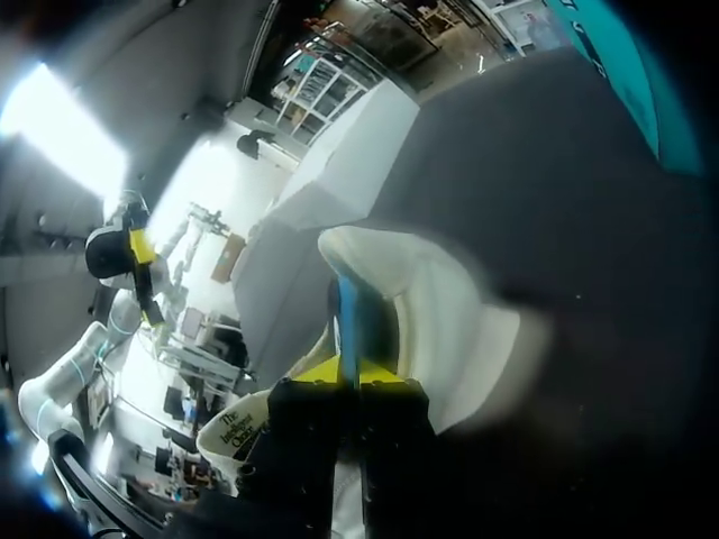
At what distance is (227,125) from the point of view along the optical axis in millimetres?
3691

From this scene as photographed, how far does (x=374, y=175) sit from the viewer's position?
0.36 meters

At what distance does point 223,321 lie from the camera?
3.84m

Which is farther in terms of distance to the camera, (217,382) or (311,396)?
(217,382)

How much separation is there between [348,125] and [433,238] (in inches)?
10.30

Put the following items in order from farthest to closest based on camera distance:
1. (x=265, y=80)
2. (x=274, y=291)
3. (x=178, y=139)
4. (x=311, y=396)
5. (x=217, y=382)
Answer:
1. (x=265, y=80)
2. (x=178, y=139)
3. (x=217, y=382)
4. (x=274, y=291)
5. (x=311, y=396)

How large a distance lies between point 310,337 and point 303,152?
5.16 metres

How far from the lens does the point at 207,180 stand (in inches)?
143.39

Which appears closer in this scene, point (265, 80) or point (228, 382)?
point (228, 382)

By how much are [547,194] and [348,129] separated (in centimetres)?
30.4

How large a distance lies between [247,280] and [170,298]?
0.69 meters

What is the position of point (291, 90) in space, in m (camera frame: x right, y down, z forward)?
(-1.010, -3.040, 3.008)

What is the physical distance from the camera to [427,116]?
350 millimetres

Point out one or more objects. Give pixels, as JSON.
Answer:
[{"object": "insole", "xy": [347, 309]}]

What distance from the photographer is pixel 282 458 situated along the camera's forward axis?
0.168 ft

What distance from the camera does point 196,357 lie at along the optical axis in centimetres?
161.2

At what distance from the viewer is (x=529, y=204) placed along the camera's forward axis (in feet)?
0.47

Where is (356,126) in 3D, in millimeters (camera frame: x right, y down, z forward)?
(7, -237, 334)
